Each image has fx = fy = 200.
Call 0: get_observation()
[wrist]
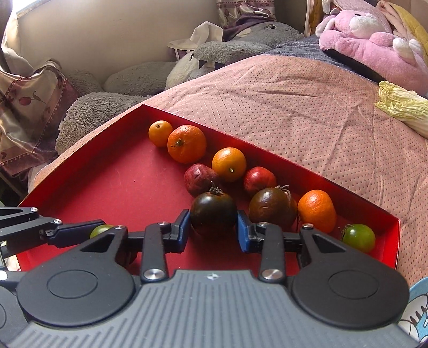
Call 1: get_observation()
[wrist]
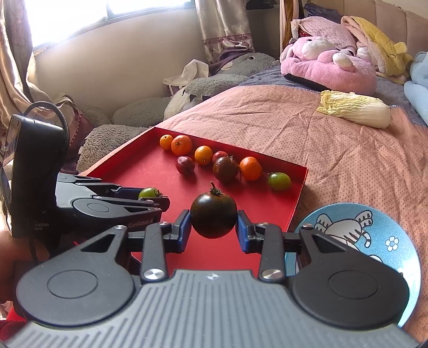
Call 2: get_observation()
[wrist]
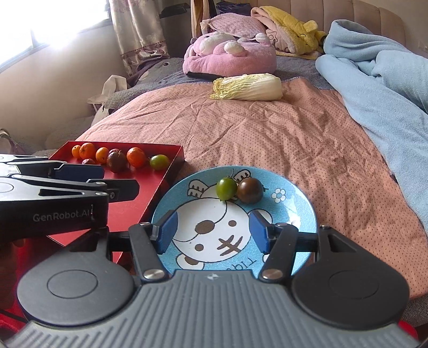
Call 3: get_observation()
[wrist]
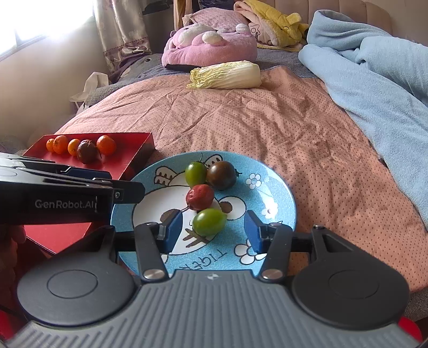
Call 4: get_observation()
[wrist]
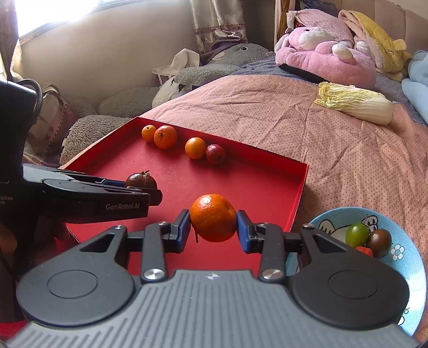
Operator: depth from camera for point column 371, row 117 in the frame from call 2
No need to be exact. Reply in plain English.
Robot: Roughly 32 cm from the viewpoint.
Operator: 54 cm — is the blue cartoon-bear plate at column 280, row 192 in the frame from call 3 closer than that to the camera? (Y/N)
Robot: Y
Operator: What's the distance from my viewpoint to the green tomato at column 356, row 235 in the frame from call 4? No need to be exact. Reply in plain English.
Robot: Depth: 18 cm.
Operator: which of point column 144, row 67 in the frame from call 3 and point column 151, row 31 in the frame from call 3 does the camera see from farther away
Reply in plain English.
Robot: Point column 151, row 31 in the frame from call 3 is the farther one.
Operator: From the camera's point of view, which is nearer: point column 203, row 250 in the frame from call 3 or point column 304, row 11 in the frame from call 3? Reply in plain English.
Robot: Point column 203, row 250 in the frame from call 3, it seems.
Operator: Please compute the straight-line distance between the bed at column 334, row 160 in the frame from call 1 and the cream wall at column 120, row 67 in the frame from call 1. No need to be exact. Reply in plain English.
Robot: Estimated: 128 cm.
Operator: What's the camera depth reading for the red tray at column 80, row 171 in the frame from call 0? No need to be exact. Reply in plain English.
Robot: Its depth is about 21 cm.
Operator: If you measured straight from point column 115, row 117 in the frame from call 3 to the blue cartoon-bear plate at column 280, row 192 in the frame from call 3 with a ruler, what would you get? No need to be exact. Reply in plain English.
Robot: Best guess: 43 cm.
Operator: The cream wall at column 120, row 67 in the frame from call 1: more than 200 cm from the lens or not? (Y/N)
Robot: N
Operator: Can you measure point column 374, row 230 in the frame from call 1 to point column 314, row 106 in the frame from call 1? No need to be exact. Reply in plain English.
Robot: About 39 cm, straight-line.
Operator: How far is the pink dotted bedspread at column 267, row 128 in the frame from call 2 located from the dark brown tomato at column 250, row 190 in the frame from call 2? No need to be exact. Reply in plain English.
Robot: It comes to 19 cm.
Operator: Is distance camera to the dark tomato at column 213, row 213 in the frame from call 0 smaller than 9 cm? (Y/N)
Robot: N
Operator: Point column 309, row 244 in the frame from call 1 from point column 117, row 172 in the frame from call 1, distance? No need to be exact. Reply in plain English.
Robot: They're about 38 cm apart.
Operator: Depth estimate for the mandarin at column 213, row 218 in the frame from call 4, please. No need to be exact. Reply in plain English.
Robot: The mandarin at column 213, row 218 in the frame from call 4 sits about 12 cm away.
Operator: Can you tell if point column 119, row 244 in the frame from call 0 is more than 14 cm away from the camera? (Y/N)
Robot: N
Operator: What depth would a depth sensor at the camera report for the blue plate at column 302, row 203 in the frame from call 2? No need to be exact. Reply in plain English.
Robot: It's roughly 24 cm from the lens.
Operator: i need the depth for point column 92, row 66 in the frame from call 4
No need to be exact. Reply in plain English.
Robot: Looks like 92 cm.
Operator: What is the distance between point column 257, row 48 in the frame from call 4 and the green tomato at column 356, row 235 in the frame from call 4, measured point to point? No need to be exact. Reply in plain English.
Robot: 140 cm or so.
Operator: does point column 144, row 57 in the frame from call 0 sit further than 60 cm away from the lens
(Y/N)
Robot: Y
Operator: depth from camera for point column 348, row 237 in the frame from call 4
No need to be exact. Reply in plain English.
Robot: It's about 19 cm away.
